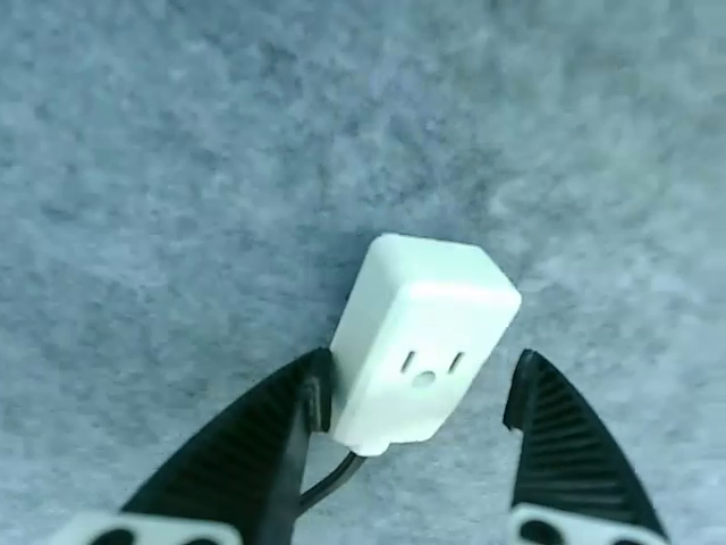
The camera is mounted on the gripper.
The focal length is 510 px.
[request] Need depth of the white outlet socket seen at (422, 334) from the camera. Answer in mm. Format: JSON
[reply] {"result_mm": 101}
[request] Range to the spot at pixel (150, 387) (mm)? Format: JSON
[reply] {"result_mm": 136}
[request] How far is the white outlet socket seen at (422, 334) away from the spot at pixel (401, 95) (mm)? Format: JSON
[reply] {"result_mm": 47}
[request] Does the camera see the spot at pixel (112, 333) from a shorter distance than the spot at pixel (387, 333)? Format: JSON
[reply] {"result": false}
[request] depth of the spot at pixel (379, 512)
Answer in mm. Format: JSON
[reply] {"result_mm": 165}
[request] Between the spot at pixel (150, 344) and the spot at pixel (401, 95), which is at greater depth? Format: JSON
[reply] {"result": "spot at pixel (150, 344)"}
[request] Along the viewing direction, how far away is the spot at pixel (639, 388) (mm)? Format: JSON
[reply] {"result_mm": 144}
